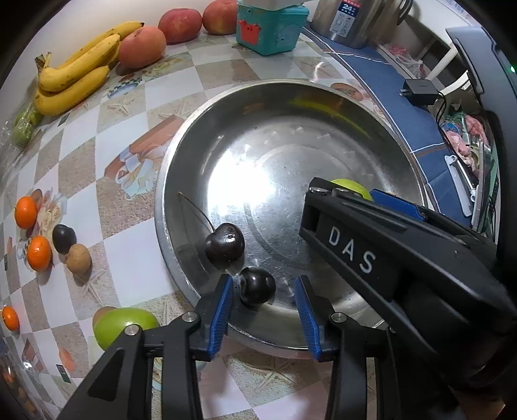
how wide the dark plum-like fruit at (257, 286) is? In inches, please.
I'd say 1.0 inches.
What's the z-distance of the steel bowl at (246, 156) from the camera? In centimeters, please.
Estimated at 16.2 centimeters.
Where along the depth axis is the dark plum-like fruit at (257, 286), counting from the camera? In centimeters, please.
That's 12.3 centimeters.
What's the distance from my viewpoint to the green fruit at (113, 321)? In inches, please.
Close to 3.7 inches.
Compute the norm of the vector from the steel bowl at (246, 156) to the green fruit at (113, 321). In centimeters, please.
About 16.6 centimeters.
